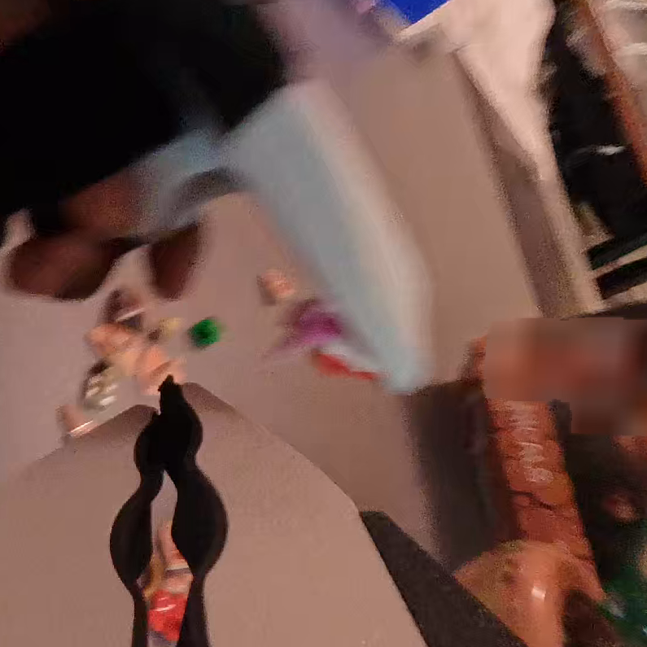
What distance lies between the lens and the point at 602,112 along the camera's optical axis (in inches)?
79.94

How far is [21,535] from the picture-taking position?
0.079 metres

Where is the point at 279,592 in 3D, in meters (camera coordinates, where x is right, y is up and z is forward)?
(-0.006, -0.034, 0.078)

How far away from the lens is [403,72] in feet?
1.817

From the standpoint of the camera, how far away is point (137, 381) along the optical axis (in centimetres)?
21.0

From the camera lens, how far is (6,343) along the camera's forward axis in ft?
0.577

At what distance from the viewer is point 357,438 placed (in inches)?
11.96

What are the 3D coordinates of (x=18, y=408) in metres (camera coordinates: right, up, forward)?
(-0.086, -0.023, 0.170)

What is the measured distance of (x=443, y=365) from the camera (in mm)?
408

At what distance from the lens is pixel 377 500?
11.66 inches

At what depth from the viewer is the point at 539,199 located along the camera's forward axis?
726 millimetres
